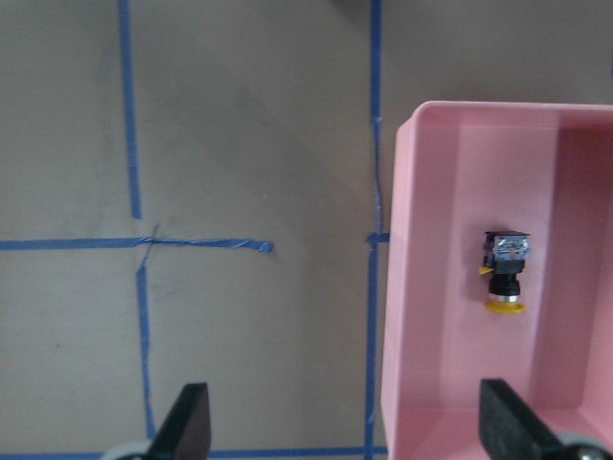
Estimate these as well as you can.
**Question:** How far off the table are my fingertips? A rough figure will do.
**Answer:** Roughly 29cm.

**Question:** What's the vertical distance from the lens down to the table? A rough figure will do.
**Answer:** Roughly 44cm.

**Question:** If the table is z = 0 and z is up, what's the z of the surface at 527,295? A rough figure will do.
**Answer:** Roughly 0cm.

